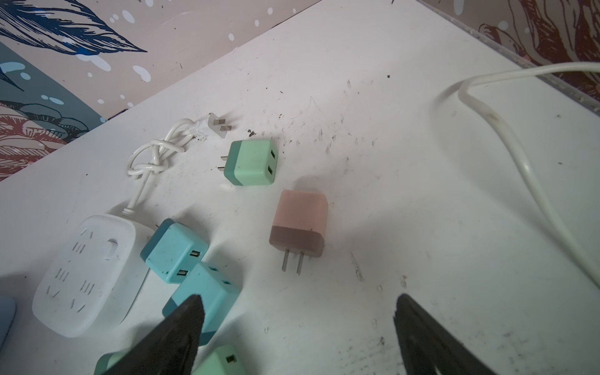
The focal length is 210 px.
- Holding the mint USB adapter at pixel 252,162 still, which way must the gripper be shifted, left or right as the camera sees it, to end up at the mint USB adapter at pixel 252,162?
= left
- Seen from the camera, to align the gripper with the mint USB adapter at pixel 252,162, should I move the gripper right or left?
= left
